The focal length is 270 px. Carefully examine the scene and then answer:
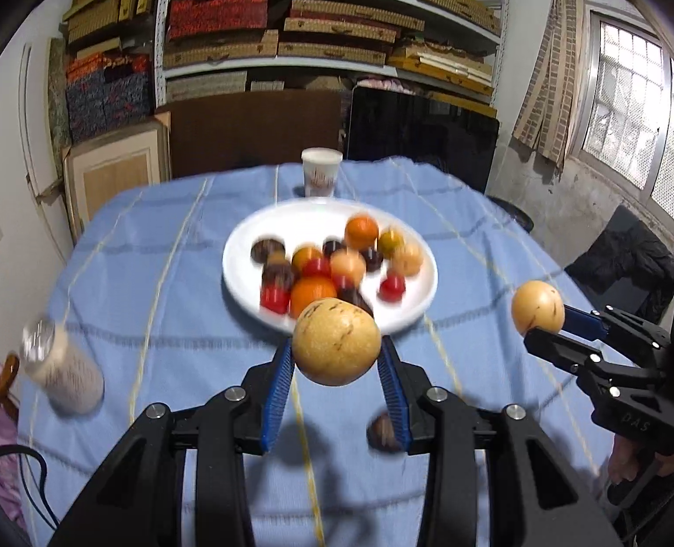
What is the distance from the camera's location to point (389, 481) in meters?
0.164

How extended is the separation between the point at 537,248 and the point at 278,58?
4.085 feet

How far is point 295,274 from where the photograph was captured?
28.3 cm

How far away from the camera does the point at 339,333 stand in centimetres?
9.8

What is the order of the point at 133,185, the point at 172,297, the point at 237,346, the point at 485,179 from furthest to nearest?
the point at 485,179, the point at 133,185, the point at 172,297, the point at 237,346

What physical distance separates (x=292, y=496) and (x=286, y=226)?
329mm

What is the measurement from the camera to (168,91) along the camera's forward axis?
0.860 meters

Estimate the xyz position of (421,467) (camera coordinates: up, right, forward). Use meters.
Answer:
(-0.161, 0.071, 0.173)

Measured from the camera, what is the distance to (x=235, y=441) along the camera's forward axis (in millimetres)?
60

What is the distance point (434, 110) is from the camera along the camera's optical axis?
3.822 ft

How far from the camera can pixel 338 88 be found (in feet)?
3.763

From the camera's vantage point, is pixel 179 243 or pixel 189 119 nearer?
pixel 179 243

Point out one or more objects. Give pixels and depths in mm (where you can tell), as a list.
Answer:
- dark fruit (381, 432): 181 mm
- paper cup (321, 178): 448 mm
- yellow speckled fruit (337, 341): 97 mm
- drink can (61, 370)

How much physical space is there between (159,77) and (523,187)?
2.084 meters

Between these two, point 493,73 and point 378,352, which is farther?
point 493,73

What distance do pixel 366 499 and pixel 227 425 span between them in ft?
0.546

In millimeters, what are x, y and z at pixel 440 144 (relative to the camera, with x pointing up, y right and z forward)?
(718, 574, 1301)

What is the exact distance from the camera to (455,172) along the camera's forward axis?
4.715 feet
